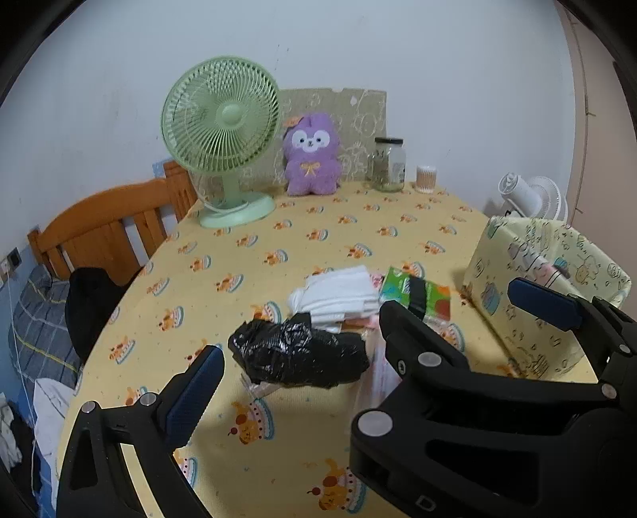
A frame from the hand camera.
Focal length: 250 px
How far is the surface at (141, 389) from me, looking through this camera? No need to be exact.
17 centimetres
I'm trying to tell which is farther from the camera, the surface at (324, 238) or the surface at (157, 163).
the surface at (157, 163)
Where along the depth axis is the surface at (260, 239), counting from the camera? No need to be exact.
39 centimetres
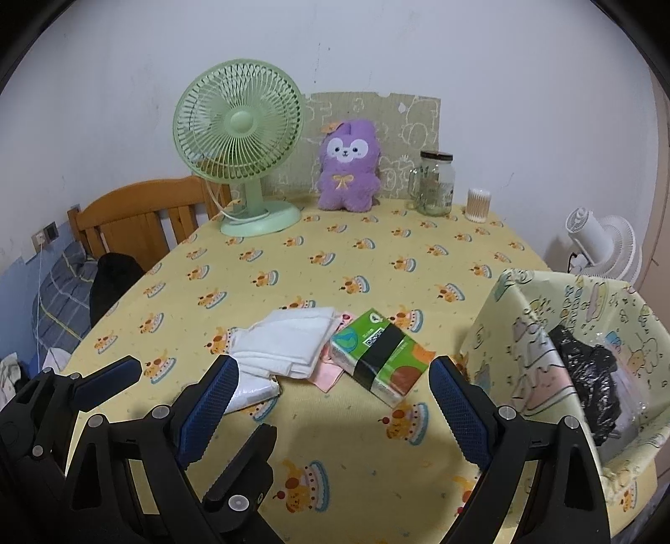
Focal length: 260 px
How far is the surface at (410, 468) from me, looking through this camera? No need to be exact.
14 centimetres
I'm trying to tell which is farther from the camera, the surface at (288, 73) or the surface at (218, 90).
the surface at (288, 73)
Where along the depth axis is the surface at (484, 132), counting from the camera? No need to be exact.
48 centimetres
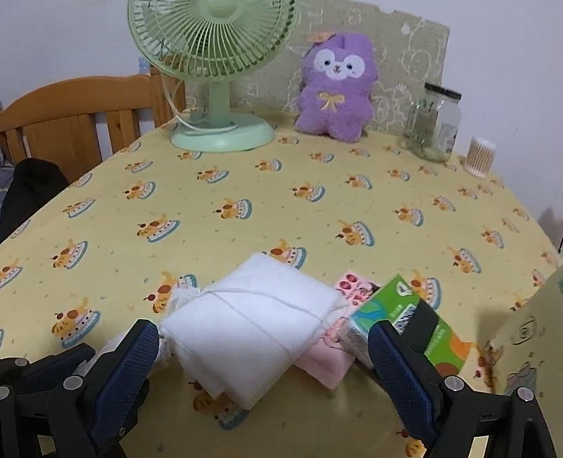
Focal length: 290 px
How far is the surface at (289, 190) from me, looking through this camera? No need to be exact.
32 centimetres
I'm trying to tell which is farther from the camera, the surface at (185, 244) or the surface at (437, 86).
the surface at (437, 86)
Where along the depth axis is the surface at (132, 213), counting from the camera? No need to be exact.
26 centimetres
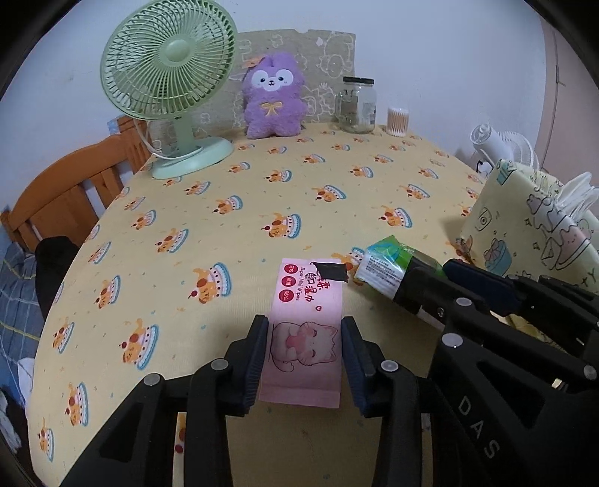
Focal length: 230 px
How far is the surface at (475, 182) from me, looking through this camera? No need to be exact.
31 centimetres
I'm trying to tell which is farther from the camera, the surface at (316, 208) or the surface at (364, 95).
the surface at (364, 95)
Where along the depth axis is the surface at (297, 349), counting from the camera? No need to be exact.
11 centimetres
